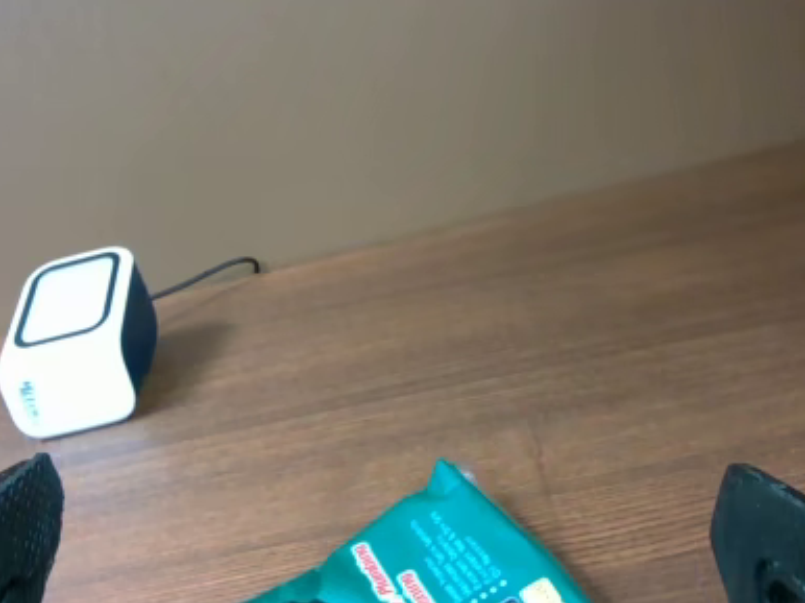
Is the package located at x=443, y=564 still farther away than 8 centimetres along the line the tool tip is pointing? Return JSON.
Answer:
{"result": true}
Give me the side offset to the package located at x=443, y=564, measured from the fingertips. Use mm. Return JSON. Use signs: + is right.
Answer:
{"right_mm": 21}
